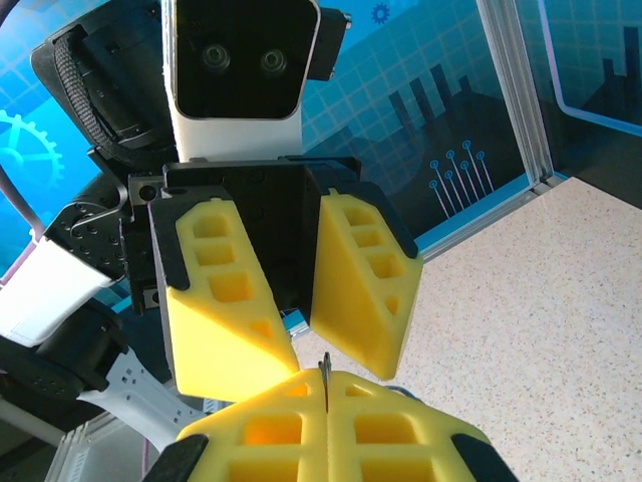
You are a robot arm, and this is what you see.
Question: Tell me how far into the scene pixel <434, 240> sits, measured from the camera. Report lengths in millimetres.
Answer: 845 millimetres

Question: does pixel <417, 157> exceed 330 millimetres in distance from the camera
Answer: Yes

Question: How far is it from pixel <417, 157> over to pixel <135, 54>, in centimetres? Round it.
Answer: 66 centimetres

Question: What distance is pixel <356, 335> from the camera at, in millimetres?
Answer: 125 millimetres

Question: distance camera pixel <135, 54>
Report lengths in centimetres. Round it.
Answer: 18 centimetres

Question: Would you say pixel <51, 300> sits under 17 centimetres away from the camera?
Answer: No

